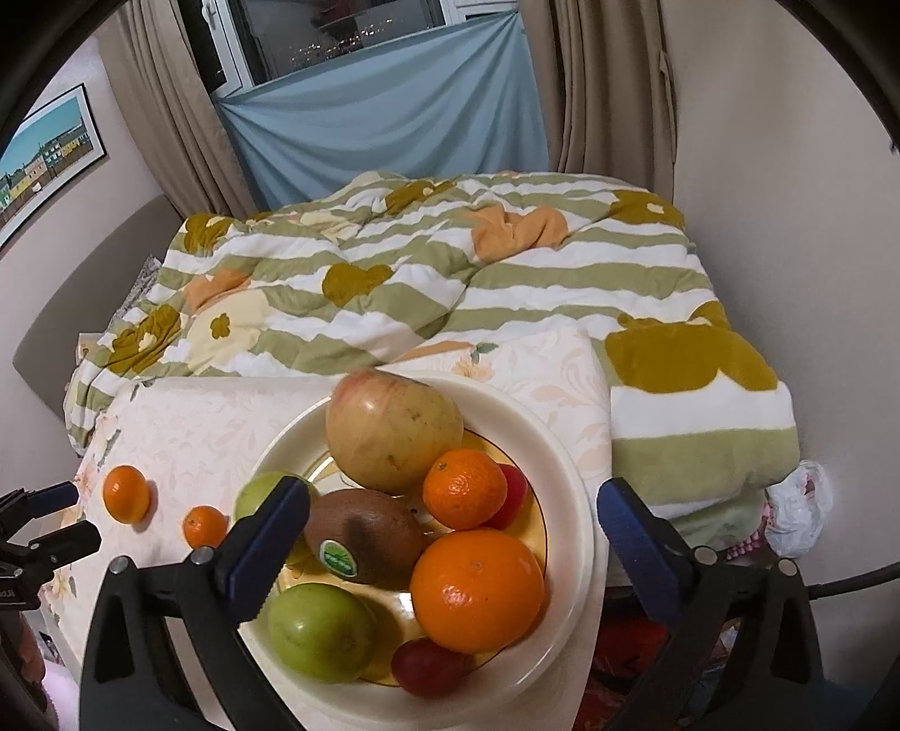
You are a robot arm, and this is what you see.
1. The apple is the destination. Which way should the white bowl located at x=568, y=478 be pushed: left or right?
Left.
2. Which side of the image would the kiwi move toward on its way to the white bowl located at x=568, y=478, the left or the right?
Right.
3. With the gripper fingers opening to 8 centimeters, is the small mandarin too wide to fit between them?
No.
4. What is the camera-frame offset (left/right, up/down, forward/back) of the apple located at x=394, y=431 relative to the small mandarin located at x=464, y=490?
Left: 3.0 centimeters / up: 2.2 centimeters / forward: 1.3 centimeters.
